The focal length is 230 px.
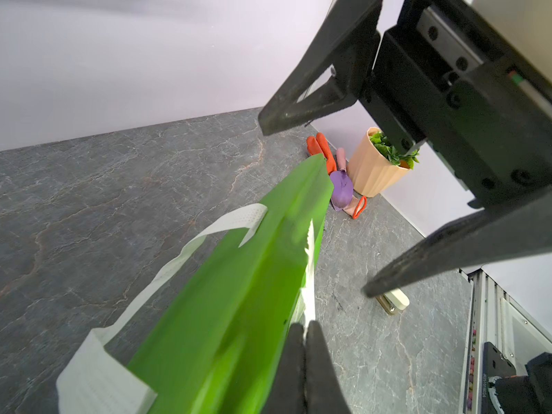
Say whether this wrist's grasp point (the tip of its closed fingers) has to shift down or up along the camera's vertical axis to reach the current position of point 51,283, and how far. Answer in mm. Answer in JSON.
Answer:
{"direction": "down", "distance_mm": 29}

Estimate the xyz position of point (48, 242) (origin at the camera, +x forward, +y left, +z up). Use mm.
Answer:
(303, 265, -39)

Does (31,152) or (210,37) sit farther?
(210,37)

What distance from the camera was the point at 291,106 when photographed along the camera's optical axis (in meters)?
0.120

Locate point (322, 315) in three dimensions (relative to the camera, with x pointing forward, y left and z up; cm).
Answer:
(36.6, -7.5, -16.2)

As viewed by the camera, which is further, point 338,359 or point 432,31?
point 338,359

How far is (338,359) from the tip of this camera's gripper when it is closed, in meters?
0.303

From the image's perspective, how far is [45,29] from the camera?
304mm

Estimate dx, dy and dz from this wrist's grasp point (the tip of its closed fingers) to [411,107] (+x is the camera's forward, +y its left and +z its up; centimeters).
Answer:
(0.9, -5.5, 9.4)

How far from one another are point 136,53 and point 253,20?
23.2cm

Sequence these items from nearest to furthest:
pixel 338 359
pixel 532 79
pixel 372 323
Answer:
1. pixel 532 79
2. pixel 338 359
3. pixel 372 323

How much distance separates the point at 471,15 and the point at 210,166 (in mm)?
431

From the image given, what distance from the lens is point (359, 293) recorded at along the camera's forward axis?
16.40 inches

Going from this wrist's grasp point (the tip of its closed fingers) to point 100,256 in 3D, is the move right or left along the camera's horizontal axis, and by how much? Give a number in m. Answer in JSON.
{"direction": "left", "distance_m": 0.225}

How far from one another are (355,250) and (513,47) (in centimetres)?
43.5

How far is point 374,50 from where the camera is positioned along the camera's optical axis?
11.5 centimetres

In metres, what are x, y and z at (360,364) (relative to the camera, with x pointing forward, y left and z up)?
(0.343, -0.128, -0.223)

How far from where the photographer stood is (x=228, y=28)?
1.460 ft

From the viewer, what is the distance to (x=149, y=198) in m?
0.378

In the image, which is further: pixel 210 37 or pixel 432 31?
pixel 210 37

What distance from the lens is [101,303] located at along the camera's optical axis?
0.938ft

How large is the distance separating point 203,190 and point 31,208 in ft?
0.670

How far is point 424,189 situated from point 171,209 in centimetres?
58.5

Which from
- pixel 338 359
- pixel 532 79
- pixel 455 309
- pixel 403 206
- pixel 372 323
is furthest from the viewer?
pixel 403 206

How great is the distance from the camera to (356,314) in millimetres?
390

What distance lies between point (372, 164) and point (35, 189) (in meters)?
0.562

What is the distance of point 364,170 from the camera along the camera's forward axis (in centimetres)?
53.5
